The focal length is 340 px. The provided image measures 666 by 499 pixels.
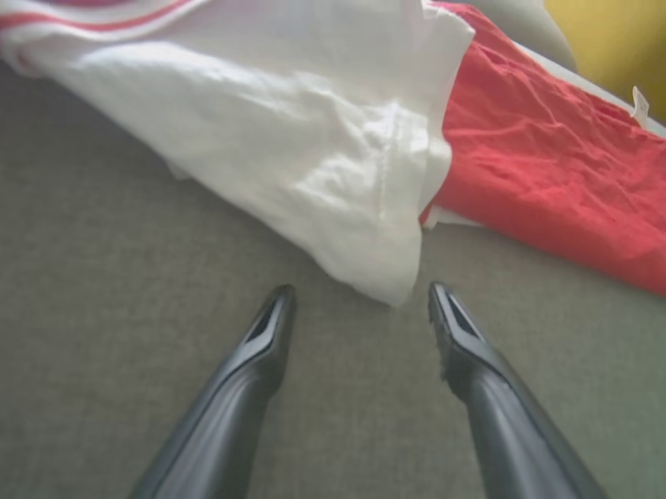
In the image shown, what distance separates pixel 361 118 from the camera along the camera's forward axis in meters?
0.115

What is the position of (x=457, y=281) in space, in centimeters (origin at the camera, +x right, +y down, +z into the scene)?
(4.6, 1.2, 12.2)

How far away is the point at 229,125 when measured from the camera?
101mm

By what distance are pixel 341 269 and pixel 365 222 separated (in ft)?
0.050

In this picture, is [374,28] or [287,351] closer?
[287,351]

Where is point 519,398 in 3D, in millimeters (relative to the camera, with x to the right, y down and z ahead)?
(37, 30, 63)

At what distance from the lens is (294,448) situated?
0.279ft

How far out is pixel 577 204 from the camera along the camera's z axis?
0.485 feet

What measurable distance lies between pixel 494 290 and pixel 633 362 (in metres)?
0.076

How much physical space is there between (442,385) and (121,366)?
0.089m

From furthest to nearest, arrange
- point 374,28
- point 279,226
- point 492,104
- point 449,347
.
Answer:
point 492,104, point 374,28, point 279,226, point 449,347

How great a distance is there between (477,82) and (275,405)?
172 mm

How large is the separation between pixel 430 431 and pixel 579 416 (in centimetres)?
6.4

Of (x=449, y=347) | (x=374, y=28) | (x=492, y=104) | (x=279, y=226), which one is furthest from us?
(x=492, y=104)

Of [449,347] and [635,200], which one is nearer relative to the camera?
[449,347]

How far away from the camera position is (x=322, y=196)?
100mm

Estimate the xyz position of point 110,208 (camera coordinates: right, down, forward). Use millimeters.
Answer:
(-62, -11, 99)

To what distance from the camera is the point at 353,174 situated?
0.340 ft

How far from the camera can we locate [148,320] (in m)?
0.089

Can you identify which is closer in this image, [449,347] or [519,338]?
[449,347]

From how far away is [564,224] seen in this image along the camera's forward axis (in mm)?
137

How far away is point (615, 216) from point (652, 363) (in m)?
0.072

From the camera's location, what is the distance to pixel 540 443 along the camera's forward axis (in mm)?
54
